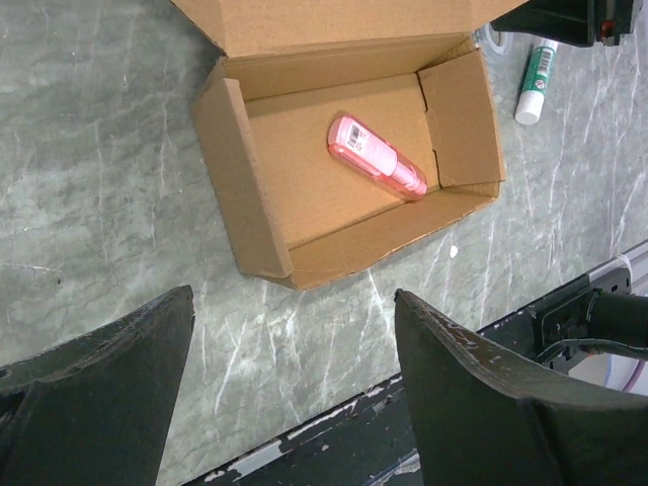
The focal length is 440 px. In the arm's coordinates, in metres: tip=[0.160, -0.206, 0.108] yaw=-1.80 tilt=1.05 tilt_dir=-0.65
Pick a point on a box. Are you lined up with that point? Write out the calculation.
Box: pixel (379, 60)
Going straight down, the gripper lands at: (189, 281)
Error right in the image ≈ 0.100 m
Error up in the image ≈ 0.133 m
Image right, in the arm's axes = (cos(yaw), sin(yaw)) = (cos(-1.80), sin(-1.80)) = (-0.227, -0.974)
Image up, in the arm's axes = (-sin(yaw), cos(yaw)) = (0.974, -0.227)
Move = error right × image right + error up × image up = 0.100 × (-0.227, -0.974) + 0.133 × (0.974, -0.227) = (0.107, -0.128) m
New position = tip + move = (0.160, -0.206) + (0.107, -0.128) = (0.267, -0.334) m
Distance to move = √(0.107² + (-0.128)²) = 0.167 m
Lined up (within 0.02 m)? 0.167 ≥ 0.02, so no
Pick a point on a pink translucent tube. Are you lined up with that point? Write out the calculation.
Pink translucent tube: pixel (357, 146)
Going straight down, the gripper lands at: (189, 281)
Error right in the image ≈ 0.095 m
Error up in the image ≈ 0.082 m
Image right, in the arm's axes = (cos(yaw), sin(yaw)) = (cos(-1.80), sin(-1.80)) = (-0.227, -0.974)
Image up, in the arm's axes = (-sin(yaw), cos(yaw)) = (0.974, -0.227)
Move = error right × image right + error up × image up = 0.095 × (-0.227, -0.974) + 0.082 × (0.974, -0.227) = (0.058, -0.111) m
New position = tip + move = (0.160, -0.206) + (0.058, -0.111) = (0.218, -0.317) m
Distance to move = √(0.058² + (-0.111)²) = 0.125 m
Lined up (within 0.02 m)? 0.125 ≥ 0.02, so no
